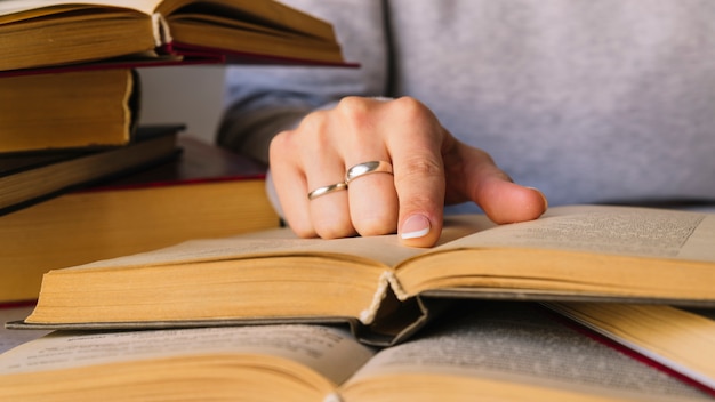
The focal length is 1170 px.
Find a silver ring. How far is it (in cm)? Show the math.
Position in the image: (368, 169)
Endpoints: (345, 175), (391, 165)
Size in pixels = sqrt((391 - 345)**2 + (175 - 165)**2) = 47 px
Physical size ~ 1.9 cm
Depth = focal length * physical size / size in pixels = 1170 * 1.9 / 47 = 47.3 cm
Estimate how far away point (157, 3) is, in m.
0.481
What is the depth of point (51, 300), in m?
0.436
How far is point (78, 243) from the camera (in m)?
0.549
